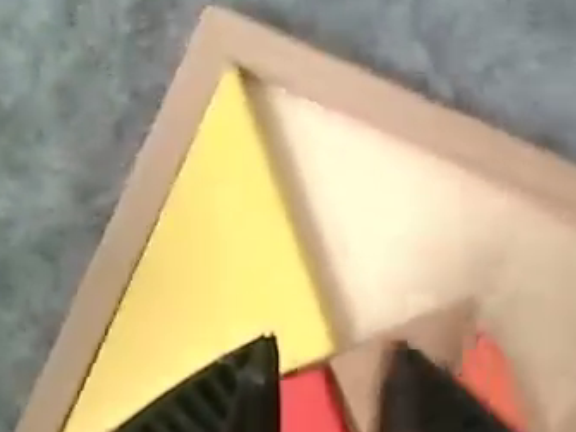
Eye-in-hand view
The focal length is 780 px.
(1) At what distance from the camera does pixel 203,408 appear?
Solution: About 0.108m from the camera.
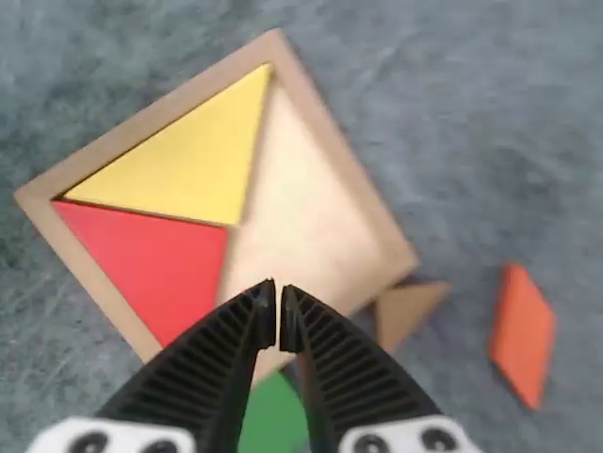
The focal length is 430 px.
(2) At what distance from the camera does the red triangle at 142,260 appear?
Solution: About 0.175m from the camera.
